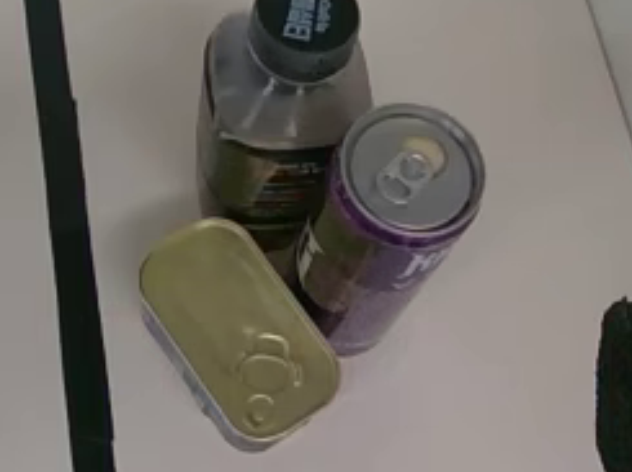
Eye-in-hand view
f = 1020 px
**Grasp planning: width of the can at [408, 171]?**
About 5.2 centimetres.

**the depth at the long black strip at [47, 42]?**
53.2 centimetres or so.

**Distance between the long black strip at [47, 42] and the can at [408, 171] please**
approx 25.4 centimetres

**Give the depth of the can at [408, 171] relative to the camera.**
Its depth is about 36.8 centimetres.

